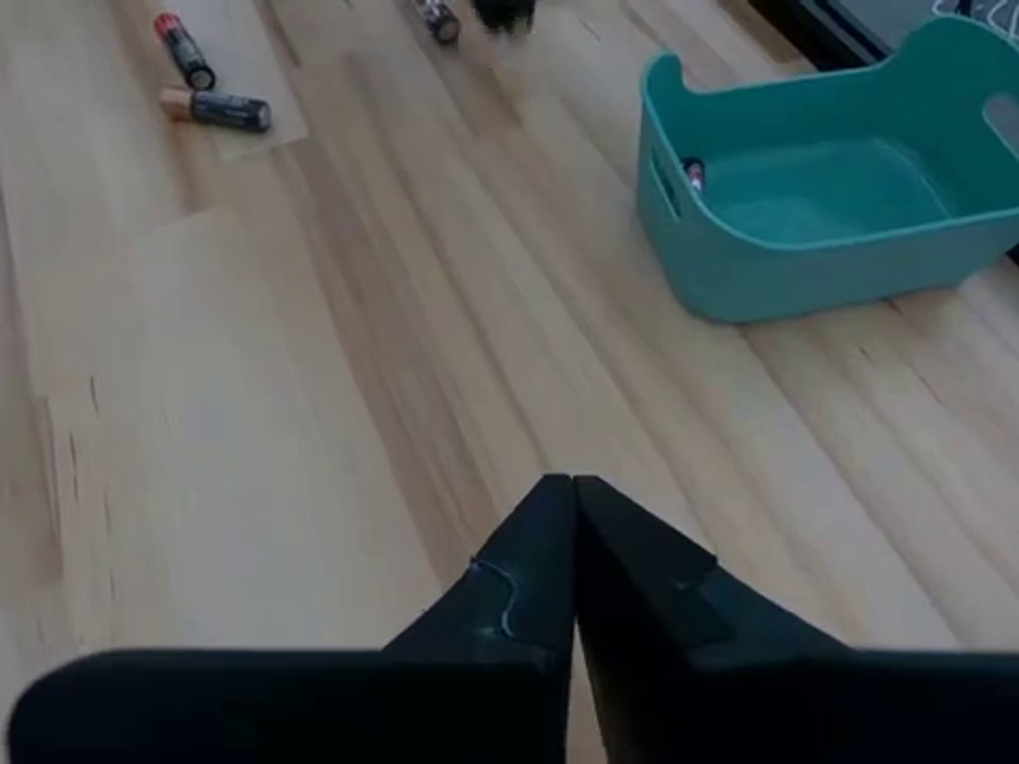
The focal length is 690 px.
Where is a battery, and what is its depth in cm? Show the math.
Pixel: (240, 113)
Opposite edges: (159, 100), (270, 117)
Size in pixels = √((270 − 159)² + (117 − 100)²) = 112 px
Actual size ≈ 5.3 cm
Depth = focal length × actual size / size in pixels = 690 × 5.3 / 112 = 32.7 cm
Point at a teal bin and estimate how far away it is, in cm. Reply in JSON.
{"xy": [890, 168], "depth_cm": 30.8}
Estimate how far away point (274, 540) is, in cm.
22.8
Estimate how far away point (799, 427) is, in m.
0.251
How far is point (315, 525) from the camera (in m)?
0.230
